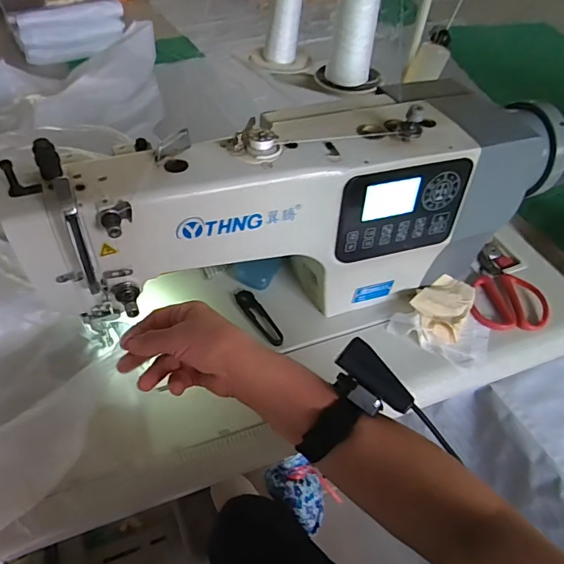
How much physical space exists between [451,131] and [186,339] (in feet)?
1.144

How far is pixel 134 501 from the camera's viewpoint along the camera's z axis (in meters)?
0.463

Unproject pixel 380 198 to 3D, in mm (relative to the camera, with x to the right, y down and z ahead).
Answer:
(99, -84, 481)

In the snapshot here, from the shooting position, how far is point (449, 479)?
1.172 ft

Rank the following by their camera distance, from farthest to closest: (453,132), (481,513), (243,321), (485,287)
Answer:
(485,287) → (243,321) → (453,132) → (481,513)

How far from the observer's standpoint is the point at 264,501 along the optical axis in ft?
2.083

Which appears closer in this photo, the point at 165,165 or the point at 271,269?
the point at 165,165

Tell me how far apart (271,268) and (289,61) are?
1.556ft

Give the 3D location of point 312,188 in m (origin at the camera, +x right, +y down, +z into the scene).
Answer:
(0.029, -0.088, 0.448)

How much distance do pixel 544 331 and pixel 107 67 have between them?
1.720 m

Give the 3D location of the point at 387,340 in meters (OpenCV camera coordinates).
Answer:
(0.135, 0.076, 0.597)

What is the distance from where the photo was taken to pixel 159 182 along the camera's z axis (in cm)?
40.6

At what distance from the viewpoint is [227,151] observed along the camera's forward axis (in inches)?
17.55

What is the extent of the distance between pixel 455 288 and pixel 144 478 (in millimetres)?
470

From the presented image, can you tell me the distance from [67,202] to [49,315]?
251 millimetres

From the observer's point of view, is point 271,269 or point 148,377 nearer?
point 148,377

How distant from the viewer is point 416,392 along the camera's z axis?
570mm

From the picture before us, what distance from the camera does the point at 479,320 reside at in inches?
24.81

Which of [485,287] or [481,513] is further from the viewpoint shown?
[485,287]

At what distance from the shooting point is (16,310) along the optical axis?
541 mm

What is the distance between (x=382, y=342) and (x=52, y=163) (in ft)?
1.388

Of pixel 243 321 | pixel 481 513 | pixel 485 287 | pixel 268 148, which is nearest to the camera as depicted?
pixel 481 513

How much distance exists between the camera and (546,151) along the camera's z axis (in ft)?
1.848
